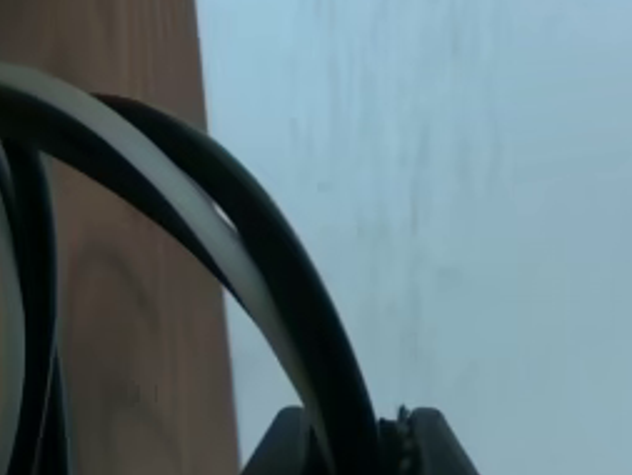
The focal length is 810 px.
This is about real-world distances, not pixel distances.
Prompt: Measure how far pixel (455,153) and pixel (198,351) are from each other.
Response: about 0.249 metres

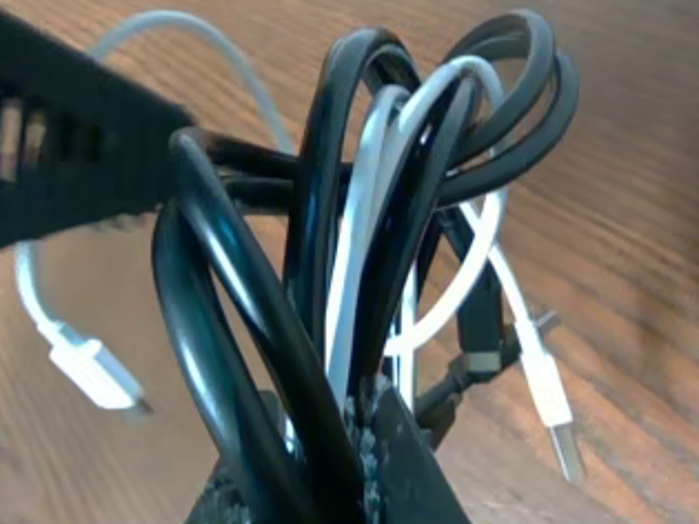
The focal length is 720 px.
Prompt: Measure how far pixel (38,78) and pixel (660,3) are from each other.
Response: about 0.299 metres

